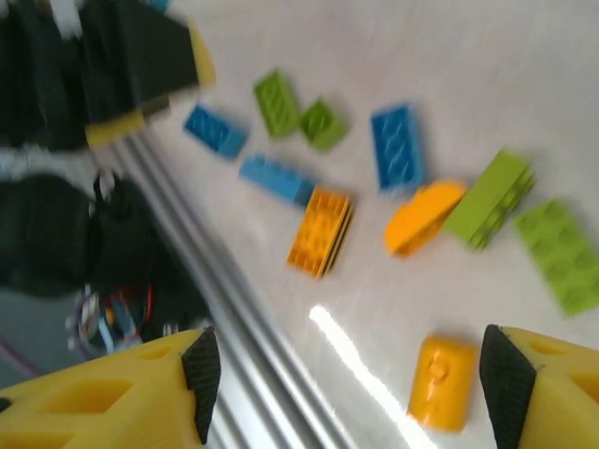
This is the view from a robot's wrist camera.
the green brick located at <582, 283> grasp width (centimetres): 3.0
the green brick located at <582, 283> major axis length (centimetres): 6.1
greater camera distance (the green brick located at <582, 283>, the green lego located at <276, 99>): green lego
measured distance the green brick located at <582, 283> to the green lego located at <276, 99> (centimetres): 27.8
